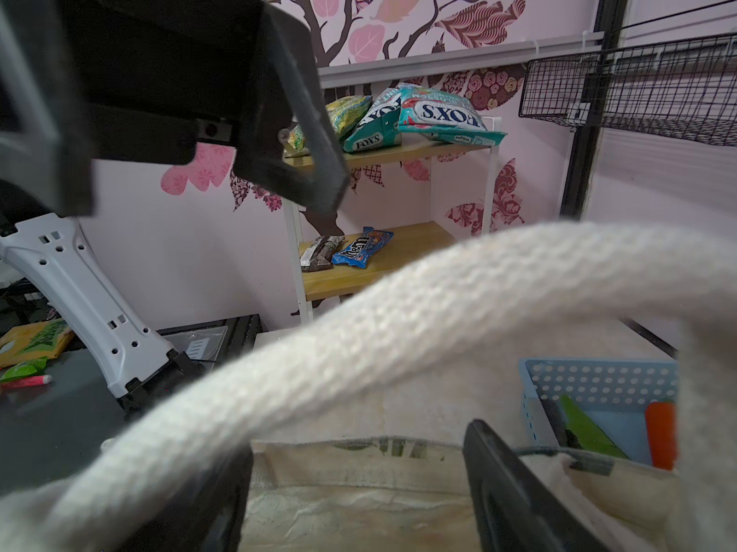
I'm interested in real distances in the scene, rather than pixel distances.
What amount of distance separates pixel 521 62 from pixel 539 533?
0.700 meters

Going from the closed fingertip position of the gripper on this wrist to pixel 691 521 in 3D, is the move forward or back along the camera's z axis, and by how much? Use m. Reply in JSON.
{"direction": "back", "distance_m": 0.021}

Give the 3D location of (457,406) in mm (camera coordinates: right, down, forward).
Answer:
(130, 180, 469)

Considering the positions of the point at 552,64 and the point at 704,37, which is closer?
the point at 704,37

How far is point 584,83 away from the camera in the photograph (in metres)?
0.586

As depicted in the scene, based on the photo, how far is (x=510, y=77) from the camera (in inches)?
22.83

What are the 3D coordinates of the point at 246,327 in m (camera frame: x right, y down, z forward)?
(-0.267, 0.104, 0.669)

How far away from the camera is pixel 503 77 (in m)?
0.577

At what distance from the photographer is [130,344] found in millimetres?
335

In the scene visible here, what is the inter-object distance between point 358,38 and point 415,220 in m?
0.332

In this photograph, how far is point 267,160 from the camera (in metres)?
0.137

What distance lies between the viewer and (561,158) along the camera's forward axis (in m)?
0.665

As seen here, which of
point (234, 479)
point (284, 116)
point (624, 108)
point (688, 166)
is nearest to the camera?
point (234, 479)

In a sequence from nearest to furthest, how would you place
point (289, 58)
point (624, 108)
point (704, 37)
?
point (289, 58)
point (704, 37)
point (624, 108)

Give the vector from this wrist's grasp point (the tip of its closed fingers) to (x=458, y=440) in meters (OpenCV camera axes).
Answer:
(0.124, 0.159, 0.331)

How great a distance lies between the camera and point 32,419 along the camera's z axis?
501mm

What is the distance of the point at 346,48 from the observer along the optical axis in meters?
0.518

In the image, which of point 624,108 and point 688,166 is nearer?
point 688,166

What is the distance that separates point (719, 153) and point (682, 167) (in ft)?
0.153

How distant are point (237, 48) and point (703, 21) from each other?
654 mm

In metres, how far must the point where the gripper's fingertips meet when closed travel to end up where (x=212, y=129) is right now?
0.133

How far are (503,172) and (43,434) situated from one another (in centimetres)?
92.6

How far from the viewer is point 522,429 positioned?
1.416 ft

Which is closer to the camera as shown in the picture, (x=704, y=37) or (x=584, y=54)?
(x=704, y=37)

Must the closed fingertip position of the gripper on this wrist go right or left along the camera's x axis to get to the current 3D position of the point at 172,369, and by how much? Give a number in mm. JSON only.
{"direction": "left", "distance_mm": 225}

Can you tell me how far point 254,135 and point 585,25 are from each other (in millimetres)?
719

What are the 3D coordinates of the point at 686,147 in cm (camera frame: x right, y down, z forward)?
(49.8, -19.0, 49.4)
